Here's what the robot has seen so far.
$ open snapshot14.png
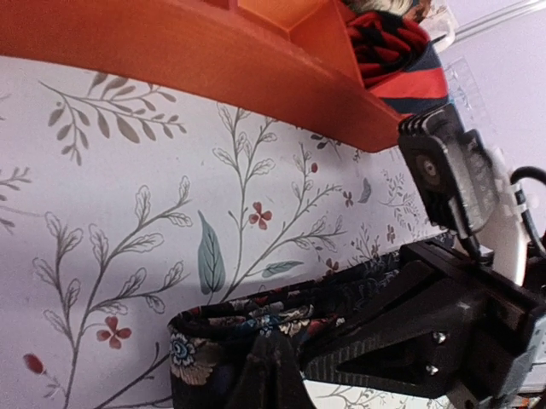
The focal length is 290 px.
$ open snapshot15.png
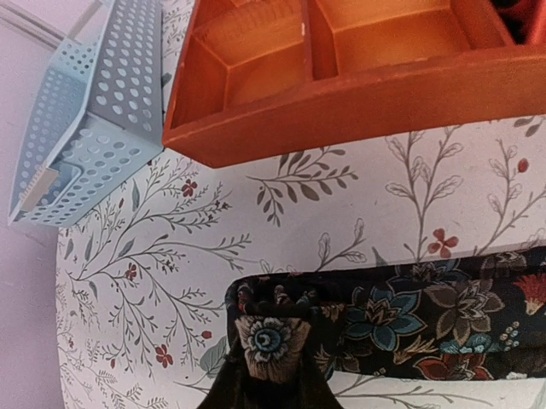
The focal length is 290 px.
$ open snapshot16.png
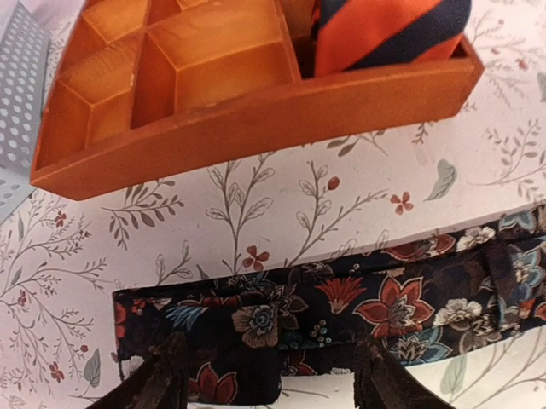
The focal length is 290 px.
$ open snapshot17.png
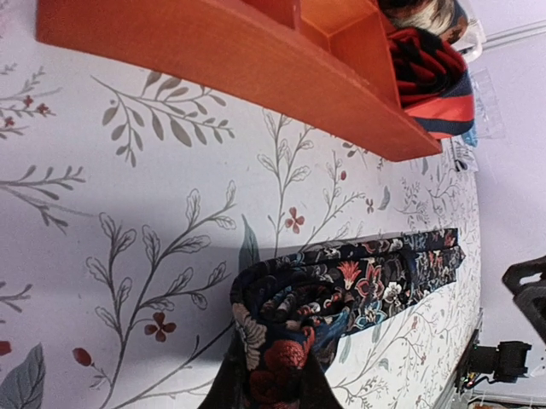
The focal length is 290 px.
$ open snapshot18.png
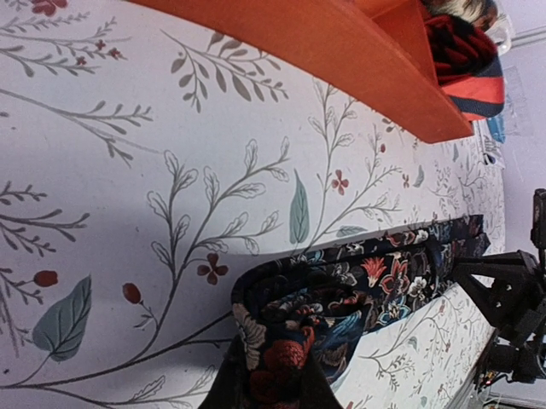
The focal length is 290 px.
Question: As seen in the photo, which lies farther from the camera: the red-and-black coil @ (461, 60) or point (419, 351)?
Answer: point (419, 351)

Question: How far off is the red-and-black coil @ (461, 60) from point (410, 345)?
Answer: 234mm

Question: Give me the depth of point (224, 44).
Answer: 120mm

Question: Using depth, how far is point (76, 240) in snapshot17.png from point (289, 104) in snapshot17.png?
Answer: 117mm

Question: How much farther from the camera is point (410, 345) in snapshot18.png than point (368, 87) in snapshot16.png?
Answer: 95mm

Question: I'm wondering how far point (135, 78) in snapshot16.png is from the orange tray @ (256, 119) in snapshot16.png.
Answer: 77mm

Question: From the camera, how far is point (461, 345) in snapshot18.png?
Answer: 311mm

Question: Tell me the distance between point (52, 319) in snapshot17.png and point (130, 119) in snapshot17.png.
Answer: 80mm

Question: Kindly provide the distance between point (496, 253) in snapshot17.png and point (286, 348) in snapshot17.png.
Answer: 807mm

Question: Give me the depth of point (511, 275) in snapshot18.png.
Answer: 205mm

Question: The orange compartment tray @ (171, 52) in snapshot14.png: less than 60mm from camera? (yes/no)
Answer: no

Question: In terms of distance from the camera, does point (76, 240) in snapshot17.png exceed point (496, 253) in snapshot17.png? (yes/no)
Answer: no

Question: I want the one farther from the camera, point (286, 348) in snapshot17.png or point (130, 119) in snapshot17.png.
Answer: point (130, 119) in snapshot17.png

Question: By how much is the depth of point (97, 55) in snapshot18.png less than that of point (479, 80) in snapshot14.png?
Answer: 521mm

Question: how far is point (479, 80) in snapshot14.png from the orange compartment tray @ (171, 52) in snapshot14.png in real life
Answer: 837mm

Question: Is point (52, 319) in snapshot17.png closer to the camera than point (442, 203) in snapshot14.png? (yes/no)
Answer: yes

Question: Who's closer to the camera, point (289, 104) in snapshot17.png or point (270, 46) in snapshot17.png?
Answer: point (270, 46) in snapshot17.png

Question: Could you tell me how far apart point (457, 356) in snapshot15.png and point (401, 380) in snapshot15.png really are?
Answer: 31mm

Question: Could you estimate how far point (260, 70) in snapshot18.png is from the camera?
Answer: 132mm

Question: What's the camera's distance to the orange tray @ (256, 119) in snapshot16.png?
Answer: 130mm

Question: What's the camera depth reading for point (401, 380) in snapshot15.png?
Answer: 110mm

